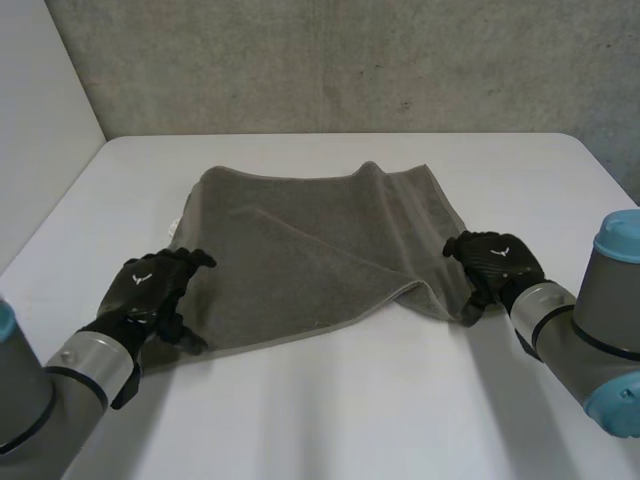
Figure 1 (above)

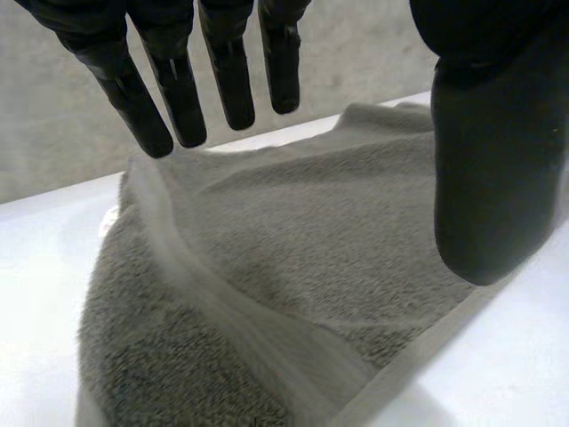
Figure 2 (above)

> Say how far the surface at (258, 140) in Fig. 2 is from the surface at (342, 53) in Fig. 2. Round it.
28 cm
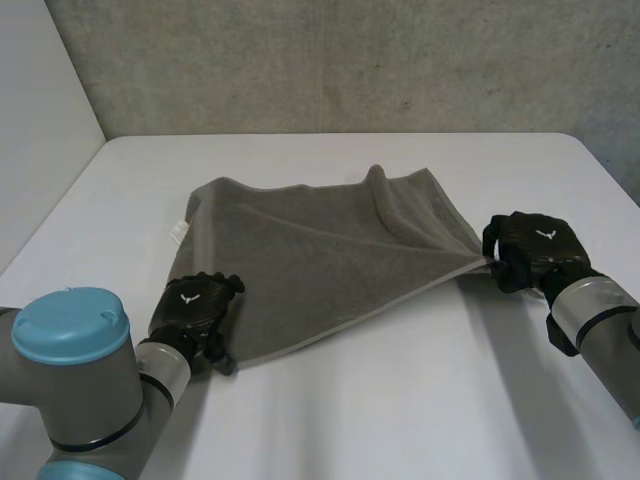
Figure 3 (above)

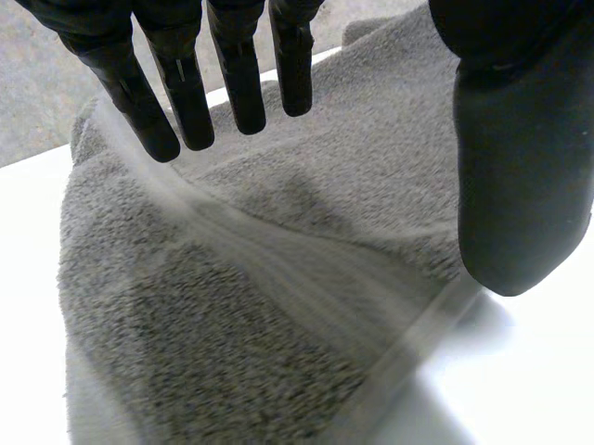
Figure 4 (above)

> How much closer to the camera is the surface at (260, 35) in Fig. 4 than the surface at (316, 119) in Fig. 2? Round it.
11 cm
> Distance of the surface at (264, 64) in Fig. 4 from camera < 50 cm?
no
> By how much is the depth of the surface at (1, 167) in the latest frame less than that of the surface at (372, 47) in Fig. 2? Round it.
19 cm
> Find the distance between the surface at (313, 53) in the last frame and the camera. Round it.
72 cm
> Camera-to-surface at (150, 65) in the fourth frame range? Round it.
62 cm
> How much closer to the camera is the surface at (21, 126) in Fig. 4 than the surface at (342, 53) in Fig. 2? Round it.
18 cm
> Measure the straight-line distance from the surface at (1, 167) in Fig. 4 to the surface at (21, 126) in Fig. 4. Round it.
8 cm
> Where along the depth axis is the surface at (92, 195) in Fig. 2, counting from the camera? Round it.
56 cm
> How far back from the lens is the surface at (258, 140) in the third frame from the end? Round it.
71 cm
